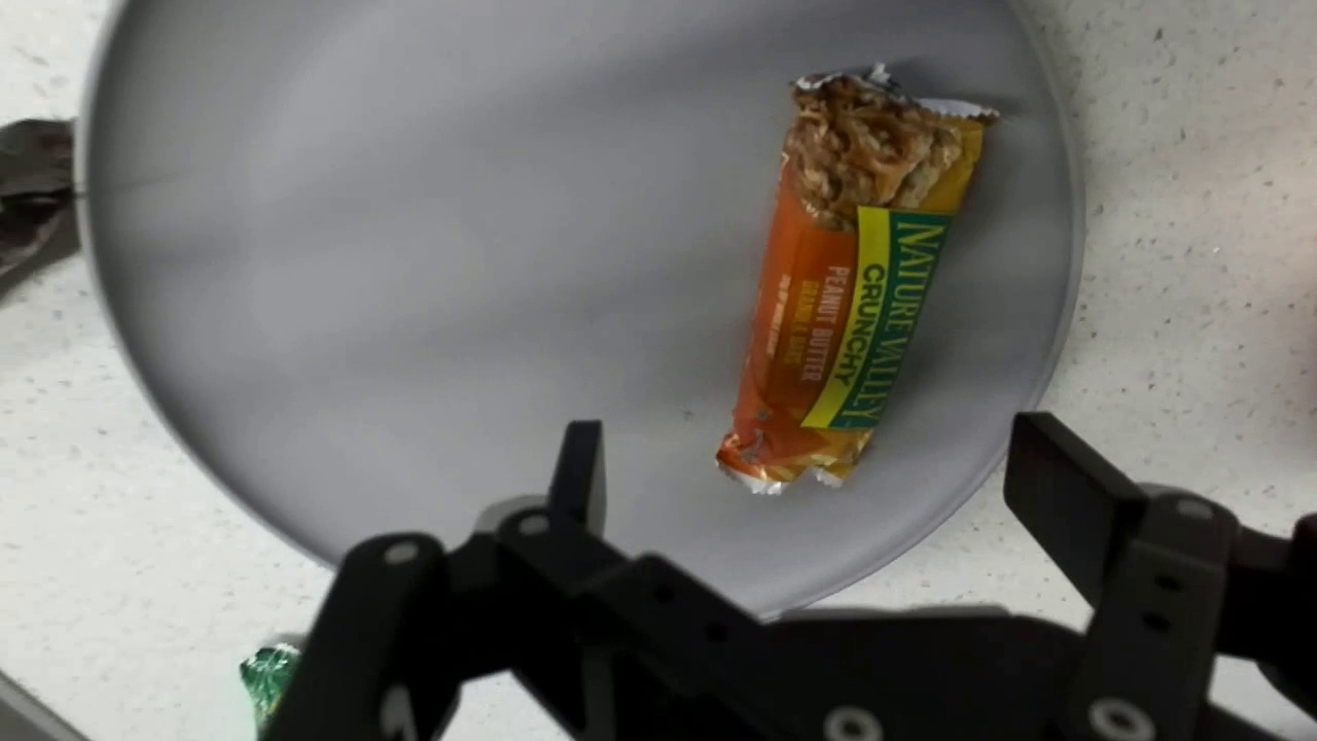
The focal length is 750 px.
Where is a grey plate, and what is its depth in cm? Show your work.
Pixel: (427, 207)
Edges: (108, 306), (1070, 306)
Size in the image = 1070 - 108 = 962 px
Physical size: about 28.0 cm
Distance from the camera = focal length * physical size / size in the image = 750 * 28.0 / 962 = 21.8 cm
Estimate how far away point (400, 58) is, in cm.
18.7
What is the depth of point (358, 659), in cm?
8.6
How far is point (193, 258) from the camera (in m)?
0.211
